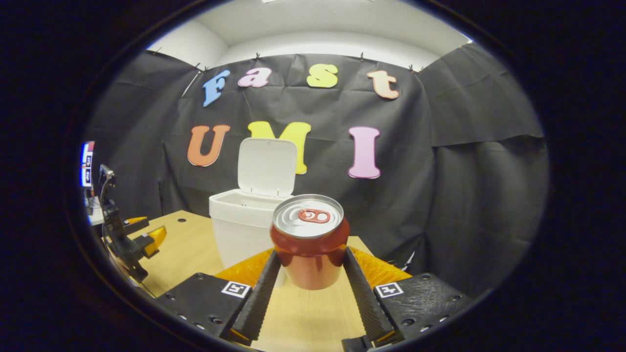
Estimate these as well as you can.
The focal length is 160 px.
Input: I'd like the distance from the camera to pixel (259, 152).
[a] 0.470m [b] 0.304m
Output: [a] 0.470m
Input: Need depth of pixel (215, 78) from the camera.
[a] 0.760m [b] 0.374m
Output: [a] 0.760m
Input: Give an estimate of the distance between pixel (413, 143) and pixel (242, 114).
[a] 0.471m [b] 1.012m [c] 2.173m
Output: [b] 1.012m
Input: Find which of pixel (359, 222) and pixel (299, 276) lies farther from the camera.
[a] pixel (299, 276) [b] pixel (359, 222)
Output: [b] pixel (359, 222)
